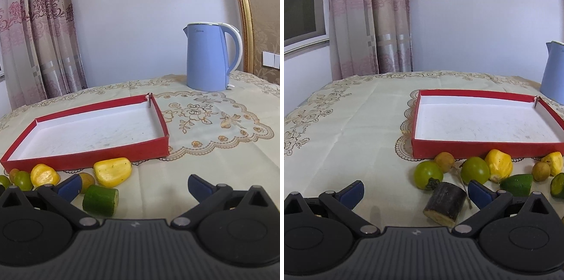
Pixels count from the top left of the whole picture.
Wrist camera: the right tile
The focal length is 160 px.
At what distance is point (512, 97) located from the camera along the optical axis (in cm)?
34.8

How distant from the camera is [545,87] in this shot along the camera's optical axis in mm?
466

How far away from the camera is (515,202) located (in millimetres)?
84

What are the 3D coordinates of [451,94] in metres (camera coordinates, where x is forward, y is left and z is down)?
(0.354, -0.062, -0.104)

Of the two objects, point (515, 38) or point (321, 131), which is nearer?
point (321, 131)

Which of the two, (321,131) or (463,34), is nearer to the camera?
(321,131)

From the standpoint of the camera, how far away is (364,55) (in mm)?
740

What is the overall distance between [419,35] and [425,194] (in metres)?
1.303

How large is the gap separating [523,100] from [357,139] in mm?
394

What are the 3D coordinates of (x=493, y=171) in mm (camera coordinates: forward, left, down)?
(183, -86, 39)

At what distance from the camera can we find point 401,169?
0.213 meters

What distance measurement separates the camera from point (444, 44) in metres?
1.081

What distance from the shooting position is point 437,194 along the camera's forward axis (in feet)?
0.476

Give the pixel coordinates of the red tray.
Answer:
(493, 148)

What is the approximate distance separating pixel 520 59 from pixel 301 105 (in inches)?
50.40

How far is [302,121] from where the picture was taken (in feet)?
1.081

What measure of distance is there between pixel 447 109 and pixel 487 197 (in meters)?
0.259

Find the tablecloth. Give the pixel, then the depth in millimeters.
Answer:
[342,134], 282 millimeters
